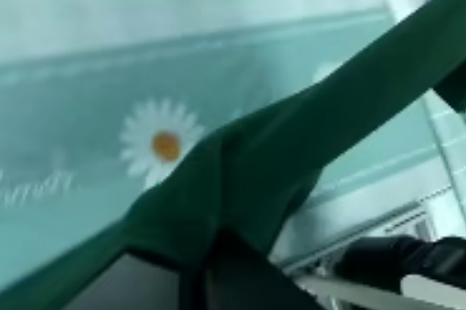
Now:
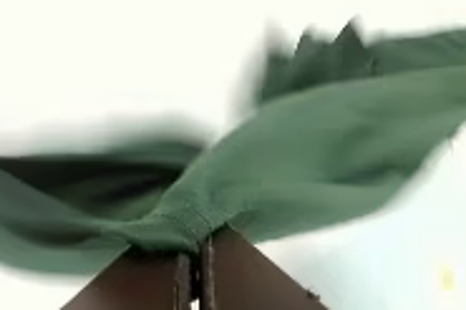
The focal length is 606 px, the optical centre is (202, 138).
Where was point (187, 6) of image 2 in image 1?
out of view
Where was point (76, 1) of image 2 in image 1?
out of view
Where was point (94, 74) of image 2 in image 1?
out of view
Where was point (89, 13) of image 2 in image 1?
out of view
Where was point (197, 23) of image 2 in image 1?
out of view
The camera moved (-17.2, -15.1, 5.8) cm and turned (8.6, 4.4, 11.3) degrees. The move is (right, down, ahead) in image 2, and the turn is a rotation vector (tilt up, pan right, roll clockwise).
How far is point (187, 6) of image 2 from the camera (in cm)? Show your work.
Match in image 1: out of view, so can't triangulate
Depth by eye ~ 73.8 cm
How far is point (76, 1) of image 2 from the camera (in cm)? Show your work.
Match in image 1: out of view, so can't triangulate
Depth by eye ~ 65.1 cm
